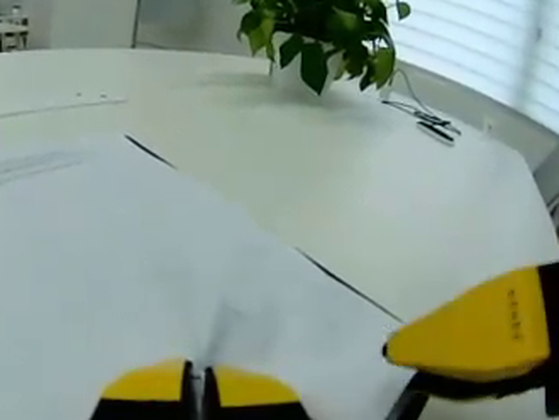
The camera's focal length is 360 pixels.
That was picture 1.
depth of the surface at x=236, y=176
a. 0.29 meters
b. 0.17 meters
a
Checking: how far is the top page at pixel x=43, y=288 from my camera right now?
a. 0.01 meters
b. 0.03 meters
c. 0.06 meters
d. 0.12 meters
d
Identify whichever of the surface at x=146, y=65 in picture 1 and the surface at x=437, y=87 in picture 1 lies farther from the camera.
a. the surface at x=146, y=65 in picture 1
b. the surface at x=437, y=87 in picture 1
b
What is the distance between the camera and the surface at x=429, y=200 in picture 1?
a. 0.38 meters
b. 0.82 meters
a
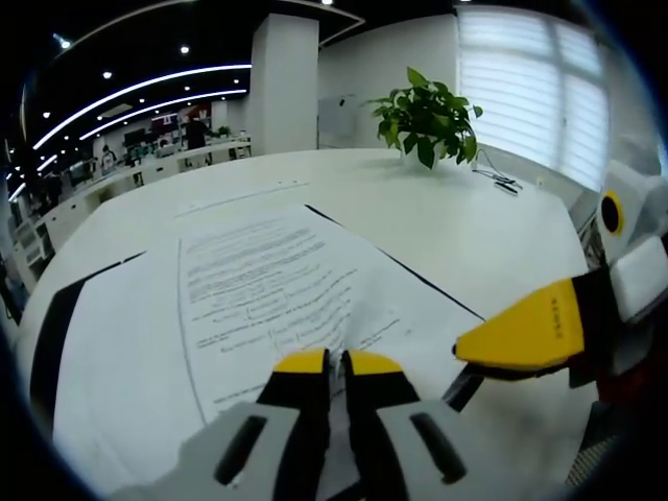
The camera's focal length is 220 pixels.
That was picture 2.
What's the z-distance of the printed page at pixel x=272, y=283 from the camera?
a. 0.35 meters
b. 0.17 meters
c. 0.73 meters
b
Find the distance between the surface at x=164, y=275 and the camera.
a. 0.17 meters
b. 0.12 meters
a
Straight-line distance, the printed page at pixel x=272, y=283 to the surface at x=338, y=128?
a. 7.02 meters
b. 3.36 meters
b
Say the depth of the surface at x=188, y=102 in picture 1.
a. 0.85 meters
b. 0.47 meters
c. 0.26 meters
b
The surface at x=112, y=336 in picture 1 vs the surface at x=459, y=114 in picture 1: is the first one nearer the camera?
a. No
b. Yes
b
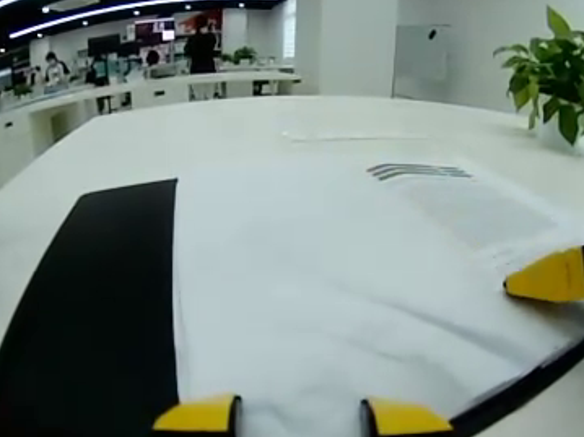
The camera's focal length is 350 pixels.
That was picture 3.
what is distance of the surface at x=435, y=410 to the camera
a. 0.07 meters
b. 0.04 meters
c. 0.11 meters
c
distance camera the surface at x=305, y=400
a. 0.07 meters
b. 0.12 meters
b
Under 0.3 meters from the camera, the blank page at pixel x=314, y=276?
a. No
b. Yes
b
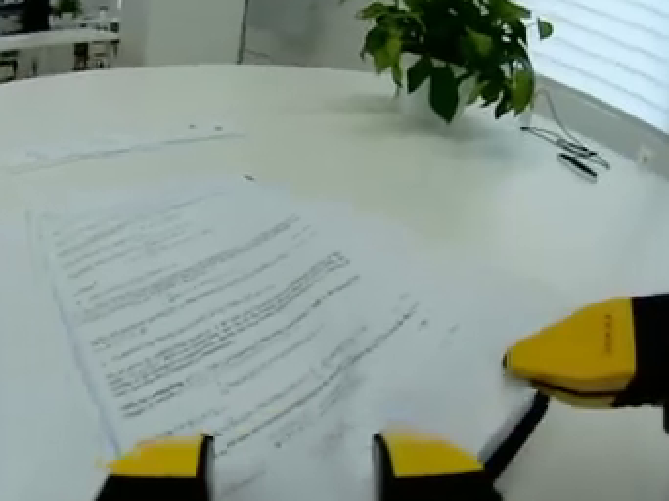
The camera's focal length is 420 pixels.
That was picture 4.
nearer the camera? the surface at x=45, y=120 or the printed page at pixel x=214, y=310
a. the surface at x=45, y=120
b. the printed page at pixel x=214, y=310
b
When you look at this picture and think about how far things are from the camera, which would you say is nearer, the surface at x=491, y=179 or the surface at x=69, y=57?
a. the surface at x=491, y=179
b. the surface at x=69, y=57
a
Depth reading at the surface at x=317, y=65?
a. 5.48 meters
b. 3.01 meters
b
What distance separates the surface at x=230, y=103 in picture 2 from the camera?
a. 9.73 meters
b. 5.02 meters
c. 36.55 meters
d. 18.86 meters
b
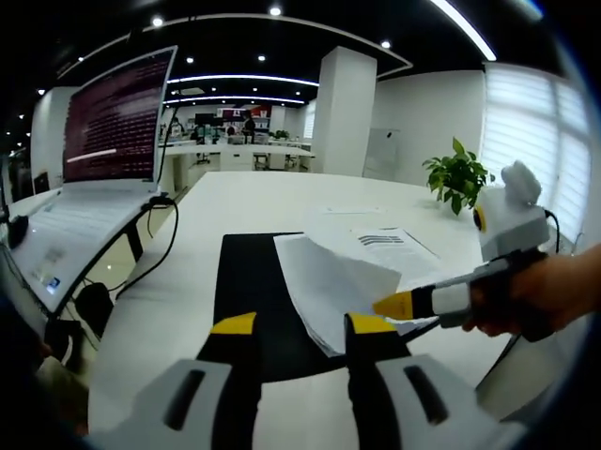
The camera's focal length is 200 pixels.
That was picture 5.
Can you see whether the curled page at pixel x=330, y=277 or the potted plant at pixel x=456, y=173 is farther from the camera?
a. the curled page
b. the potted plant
b
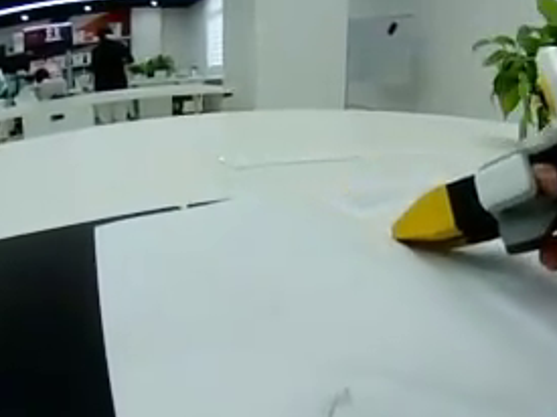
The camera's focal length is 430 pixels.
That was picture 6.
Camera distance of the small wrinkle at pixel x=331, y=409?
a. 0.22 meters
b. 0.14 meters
b
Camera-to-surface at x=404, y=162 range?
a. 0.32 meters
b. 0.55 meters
b
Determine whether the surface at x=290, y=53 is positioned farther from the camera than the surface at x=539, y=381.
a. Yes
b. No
a
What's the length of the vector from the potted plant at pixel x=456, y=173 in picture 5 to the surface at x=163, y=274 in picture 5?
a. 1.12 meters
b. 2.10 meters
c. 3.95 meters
a
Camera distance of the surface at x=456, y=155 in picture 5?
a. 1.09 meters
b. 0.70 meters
b
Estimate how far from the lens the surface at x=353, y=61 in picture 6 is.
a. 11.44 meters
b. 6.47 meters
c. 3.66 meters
c
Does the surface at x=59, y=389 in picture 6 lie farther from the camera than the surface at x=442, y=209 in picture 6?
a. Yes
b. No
b
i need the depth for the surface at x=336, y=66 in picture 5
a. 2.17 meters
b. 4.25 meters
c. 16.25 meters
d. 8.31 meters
a
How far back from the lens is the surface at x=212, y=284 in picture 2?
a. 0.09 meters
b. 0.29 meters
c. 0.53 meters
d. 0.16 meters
d
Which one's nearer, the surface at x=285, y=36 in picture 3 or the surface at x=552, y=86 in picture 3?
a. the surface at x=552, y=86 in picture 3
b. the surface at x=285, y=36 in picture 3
a
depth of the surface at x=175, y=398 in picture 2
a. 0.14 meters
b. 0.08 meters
b
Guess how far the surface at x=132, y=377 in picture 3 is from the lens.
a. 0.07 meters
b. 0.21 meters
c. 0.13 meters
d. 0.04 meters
c
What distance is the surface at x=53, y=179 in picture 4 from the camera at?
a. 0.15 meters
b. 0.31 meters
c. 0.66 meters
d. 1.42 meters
b
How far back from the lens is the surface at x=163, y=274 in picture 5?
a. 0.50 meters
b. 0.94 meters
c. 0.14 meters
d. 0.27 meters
d
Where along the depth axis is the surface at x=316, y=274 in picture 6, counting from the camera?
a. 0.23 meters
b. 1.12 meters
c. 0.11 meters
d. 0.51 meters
a
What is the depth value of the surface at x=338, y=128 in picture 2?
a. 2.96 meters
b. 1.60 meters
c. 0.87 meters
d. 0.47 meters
a
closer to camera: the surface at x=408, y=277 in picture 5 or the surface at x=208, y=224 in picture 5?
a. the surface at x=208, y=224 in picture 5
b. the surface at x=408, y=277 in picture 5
b
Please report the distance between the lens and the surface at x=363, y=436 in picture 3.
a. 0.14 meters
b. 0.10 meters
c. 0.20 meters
b
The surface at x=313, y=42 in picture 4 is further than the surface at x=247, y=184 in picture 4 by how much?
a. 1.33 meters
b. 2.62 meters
b
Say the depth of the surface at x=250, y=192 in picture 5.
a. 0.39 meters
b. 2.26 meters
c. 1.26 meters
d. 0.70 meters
d
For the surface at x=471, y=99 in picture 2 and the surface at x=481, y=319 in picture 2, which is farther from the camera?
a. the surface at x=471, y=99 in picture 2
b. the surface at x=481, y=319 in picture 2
a
